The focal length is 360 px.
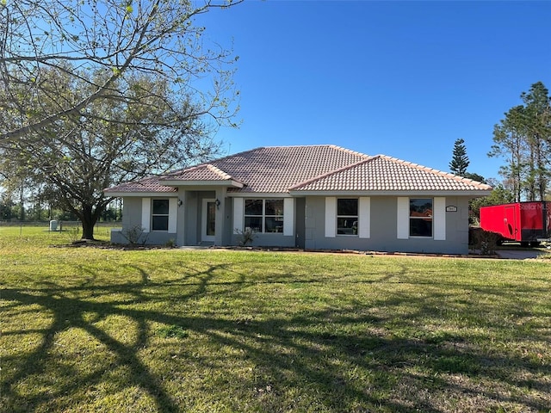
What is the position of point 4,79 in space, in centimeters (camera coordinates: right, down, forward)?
(-420, -197, 557)

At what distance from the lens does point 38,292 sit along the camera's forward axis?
6.84 m

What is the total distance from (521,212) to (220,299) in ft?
56.7

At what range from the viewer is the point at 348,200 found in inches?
627

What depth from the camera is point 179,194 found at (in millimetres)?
17250

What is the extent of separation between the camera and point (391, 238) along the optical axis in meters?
15.4

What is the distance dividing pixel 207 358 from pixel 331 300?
2.85 m

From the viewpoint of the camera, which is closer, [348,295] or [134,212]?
[348,295]

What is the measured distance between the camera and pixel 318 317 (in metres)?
5.25

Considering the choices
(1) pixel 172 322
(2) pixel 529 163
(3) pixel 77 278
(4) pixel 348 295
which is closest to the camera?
(1) pixel 172 322

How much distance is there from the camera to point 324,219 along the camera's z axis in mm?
16047

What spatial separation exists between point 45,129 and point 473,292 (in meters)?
8.19

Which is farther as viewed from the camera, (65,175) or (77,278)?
(65,175)

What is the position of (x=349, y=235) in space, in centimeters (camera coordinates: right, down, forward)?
(328, 127, 1581)

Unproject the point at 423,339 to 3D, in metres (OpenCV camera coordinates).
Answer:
(1.82, 1.64, 4.44)

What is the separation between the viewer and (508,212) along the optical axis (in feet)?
62.4

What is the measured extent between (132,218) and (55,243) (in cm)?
479

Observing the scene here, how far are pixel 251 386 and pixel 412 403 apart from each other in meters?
1.41

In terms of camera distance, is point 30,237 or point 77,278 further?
point 30,237

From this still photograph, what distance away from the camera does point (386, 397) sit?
3148 mm

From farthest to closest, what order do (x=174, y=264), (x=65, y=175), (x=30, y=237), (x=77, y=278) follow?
(x=30, y=237), (x=65, y=175), (x=174, y=264), (x=77, y=278)

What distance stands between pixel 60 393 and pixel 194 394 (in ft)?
3.94

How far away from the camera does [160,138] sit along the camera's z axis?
359 inches
